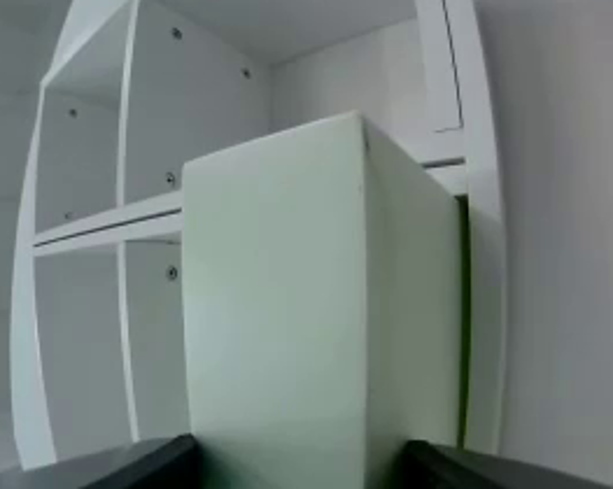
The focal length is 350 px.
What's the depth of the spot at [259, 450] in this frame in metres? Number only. 0.077
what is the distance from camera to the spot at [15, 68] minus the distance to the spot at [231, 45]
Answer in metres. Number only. 2.730
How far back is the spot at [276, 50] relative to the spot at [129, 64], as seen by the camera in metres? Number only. 0.148
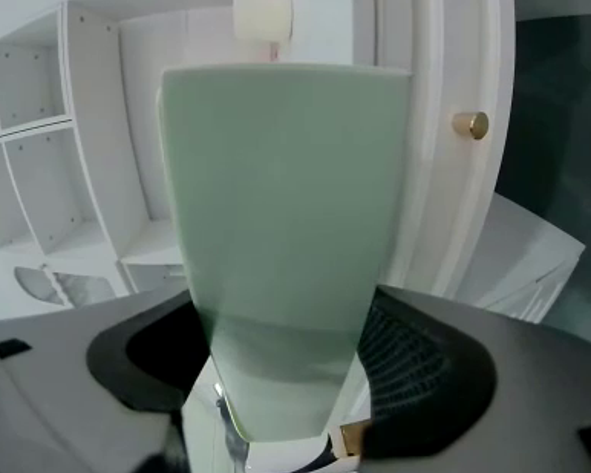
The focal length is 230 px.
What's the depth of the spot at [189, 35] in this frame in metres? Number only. 0.459
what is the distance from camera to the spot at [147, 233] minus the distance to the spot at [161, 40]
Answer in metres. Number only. 0.245
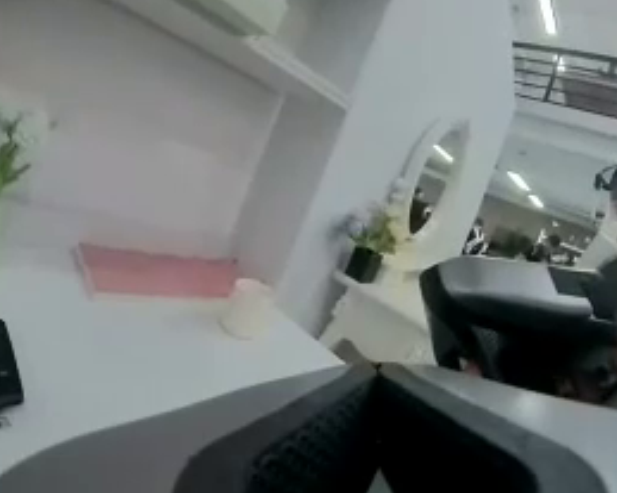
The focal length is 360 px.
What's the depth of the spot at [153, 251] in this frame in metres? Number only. 0.857
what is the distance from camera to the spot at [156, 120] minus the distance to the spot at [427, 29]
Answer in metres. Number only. -0.417
